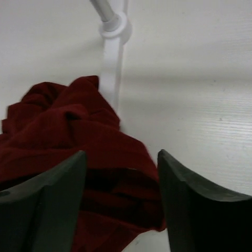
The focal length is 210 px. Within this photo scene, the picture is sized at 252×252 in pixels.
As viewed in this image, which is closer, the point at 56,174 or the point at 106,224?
the point at 56,174

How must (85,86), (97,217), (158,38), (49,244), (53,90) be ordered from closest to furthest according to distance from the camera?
(49,244), (97,217), (85,86), (158,38), (53,90)

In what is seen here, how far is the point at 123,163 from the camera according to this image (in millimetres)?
195

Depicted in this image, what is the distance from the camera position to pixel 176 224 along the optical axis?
0.298 feet

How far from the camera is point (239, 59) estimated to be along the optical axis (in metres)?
0.296

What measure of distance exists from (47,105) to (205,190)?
346mm

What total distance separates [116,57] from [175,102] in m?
0.130

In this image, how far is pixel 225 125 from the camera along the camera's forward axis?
285 millimetres

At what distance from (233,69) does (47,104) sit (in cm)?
30.9

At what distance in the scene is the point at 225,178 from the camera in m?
0.270

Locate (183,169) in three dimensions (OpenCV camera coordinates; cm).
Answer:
(2.9, 2.2, 10.5)

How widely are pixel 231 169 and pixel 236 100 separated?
95 mm

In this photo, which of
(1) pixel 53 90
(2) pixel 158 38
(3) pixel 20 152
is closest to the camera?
(3) pixel 20 152

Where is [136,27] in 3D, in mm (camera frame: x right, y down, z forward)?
(19, -182, 381)

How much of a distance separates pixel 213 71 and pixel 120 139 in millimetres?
195

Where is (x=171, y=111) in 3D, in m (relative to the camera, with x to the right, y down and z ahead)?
(0.070, -0.022, 0.320)

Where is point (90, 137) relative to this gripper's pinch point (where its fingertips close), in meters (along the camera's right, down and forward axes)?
(-0.030, -0.009, 0.051)

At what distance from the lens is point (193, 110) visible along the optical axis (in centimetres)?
30.7

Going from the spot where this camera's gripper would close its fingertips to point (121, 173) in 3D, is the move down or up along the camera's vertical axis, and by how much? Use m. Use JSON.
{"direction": "down", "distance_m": 0.040}

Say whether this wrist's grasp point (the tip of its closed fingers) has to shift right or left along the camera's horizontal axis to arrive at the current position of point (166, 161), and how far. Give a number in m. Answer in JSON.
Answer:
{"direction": "right", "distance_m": 0.026}

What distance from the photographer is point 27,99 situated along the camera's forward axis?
383 mm

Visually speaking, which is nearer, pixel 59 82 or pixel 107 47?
pixel 107 47

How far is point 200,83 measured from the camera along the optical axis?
0.311 metres

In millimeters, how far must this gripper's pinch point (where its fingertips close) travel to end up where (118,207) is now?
144

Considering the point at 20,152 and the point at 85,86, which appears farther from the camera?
the point at 85,86

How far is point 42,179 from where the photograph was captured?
93mm
